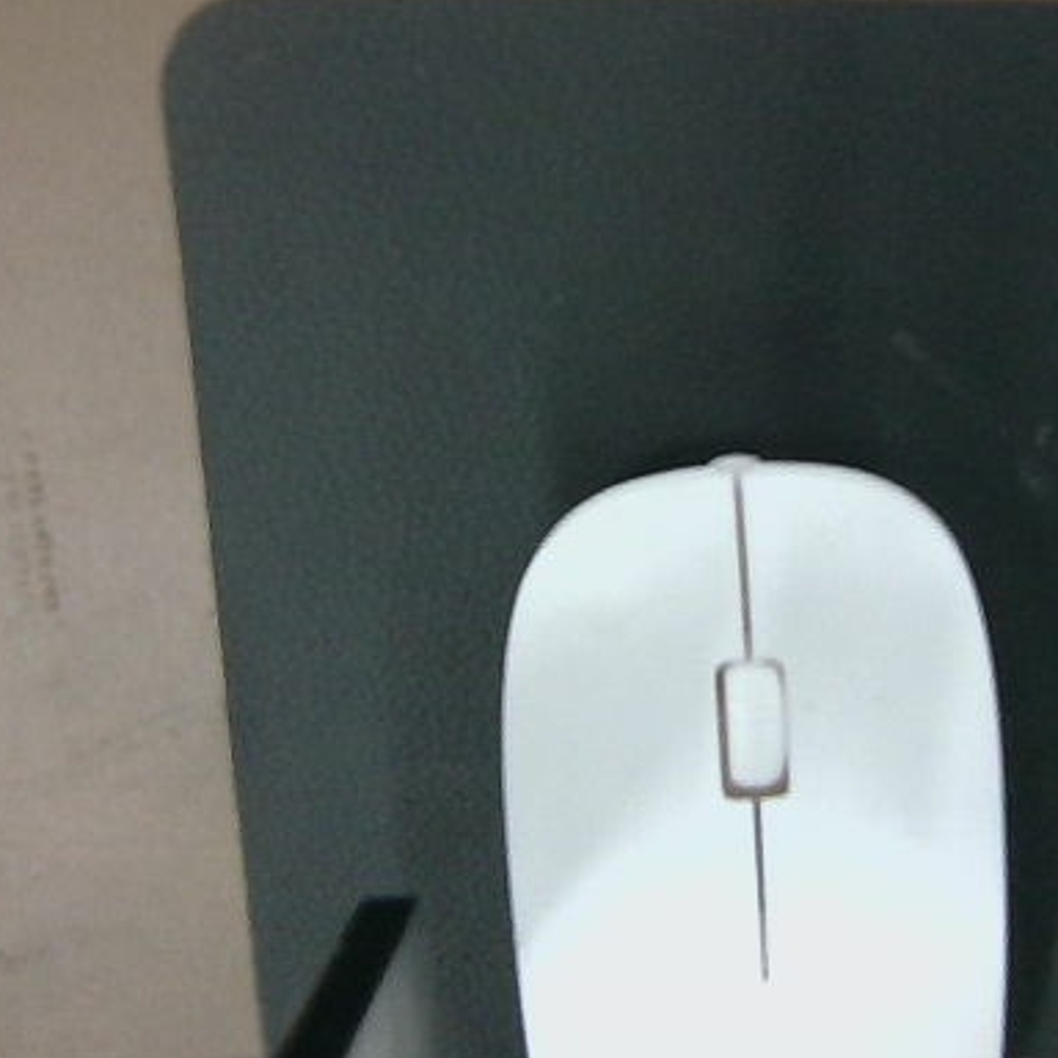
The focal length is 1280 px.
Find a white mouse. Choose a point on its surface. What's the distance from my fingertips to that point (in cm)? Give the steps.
Where the fingertips would meet: pixel (810, 918), depth ≈ 16.0 cm
White mouse: pixel (756, 781), depth ≈ 14.5 cm
Forward = object depth − fingertip depth = 14.5 − 16.0 = -1.5 cm
Right of the fingertips ≈ -0.7 cm
Down from the fingertips ≈ -2.1 cm
Straight-line distance = √(forward² + right² + down²) = √((-1.5)² + (-0.7)² + (-2.1)²) = 2.7 cm
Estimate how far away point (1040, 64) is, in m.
0.145
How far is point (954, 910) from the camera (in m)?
0.149
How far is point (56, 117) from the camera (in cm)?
14.3
